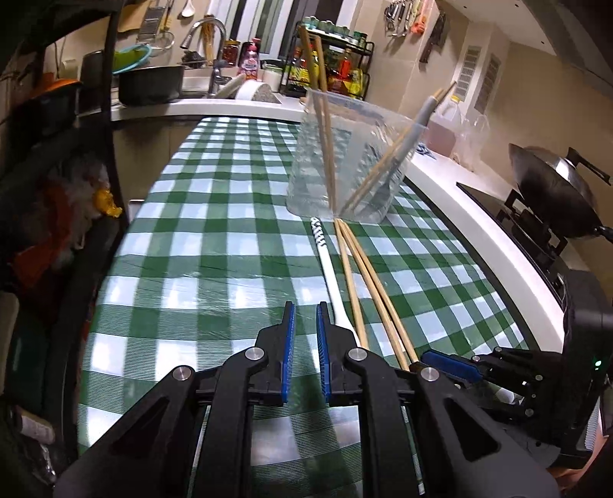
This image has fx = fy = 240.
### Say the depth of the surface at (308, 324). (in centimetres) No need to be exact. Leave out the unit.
18

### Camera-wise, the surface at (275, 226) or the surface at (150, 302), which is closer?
surface at (150, 302)

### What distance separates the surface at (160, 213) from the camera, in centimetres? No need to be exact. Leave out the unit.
24

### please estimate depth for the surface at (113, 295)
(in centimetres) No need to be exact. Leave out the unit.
15

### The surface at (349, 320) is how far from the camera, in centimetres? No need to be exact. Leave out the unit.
19

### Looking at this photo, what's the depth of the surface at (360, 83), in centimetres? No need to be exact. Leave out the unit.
93

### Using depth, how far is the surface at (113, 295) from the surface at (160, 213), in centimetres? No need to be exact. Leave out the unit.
12

